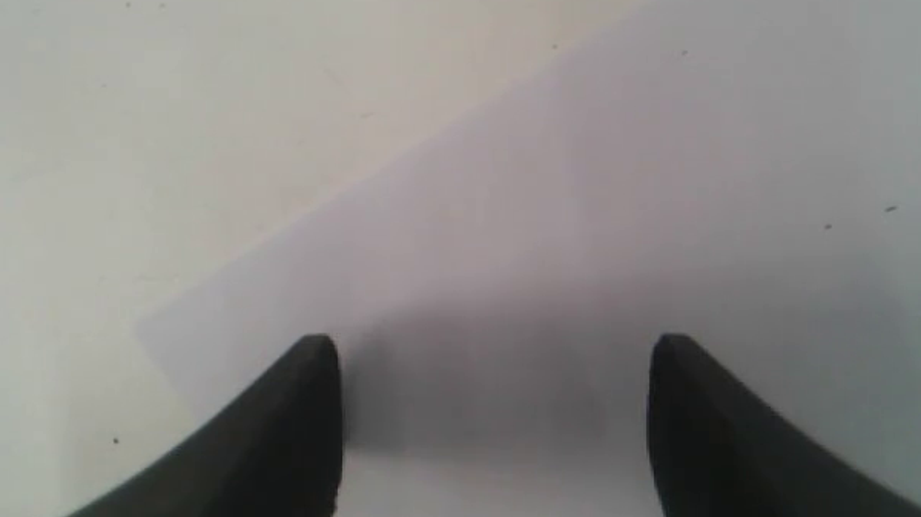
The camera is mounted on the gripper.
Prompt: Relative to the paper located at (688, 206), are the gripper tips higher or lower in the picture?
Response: lower

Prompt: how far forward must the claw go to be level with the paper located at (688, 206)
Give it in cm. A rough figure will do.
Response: 3 cm

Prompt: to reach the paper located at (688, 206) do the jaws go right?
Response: yes

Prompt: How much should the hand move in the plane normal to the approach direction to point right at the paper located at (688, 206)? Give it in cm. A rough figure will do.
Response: right: 4 cm, then up: 2 cm

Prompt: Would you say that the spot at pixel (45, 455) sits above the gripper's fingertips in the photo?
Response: no

